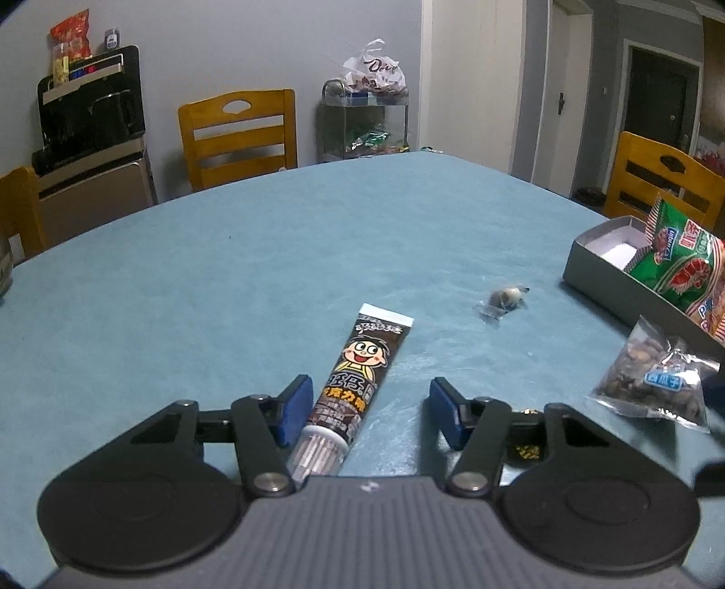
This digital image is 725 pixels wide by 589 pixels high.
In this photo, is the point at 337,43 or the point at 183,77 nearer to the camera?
the point at 183,77

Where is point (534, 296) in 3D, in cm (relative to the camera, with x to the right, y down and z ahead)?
(12.7, -0.3, 23.7)

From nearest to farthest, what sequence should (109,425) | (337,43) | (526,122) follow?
(109,425), (337,43), (526,122)

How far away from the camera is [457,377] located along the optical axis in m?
0.175

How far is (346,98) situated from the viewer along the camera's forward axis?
43.27 inches

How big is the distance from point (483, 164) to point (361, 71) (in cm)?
144.2

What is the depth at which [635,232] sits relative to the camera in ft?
1.031

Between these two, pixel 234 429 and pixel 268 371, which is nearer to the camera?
pixel 234 429

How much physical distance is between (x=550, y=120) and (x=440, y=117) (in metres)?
1.625

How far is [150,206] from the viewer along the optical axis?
79.5 centimetres

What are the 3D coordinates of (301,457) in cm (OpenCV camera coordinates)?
(-2.6, 5.9, 11.7)

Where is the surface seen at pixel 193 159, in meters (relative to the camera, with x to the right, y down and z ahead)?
(-0.594, -0.477, 0.950)

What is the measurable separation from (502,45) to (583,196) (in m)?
1.930

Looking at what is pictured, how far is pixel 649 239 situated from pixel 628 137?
93.9 centimetres

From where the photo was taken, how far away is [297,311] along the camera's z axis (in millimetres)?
219

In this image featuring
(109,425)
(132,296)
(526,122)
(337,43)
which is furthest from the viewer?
(526,122)

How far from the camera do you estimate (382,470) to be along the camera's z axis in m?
0.132

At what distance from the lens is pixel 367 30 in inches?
45.12

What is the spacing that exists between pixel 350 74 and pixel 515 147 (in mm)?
1518

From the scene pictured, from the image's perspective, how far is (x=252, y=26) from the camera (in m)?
0.905

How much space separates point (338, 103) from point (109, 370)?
1268 millimetres

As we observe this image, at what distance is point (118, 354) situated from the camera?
17.8cm

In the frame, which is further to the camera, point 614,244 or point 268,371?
point 614,244
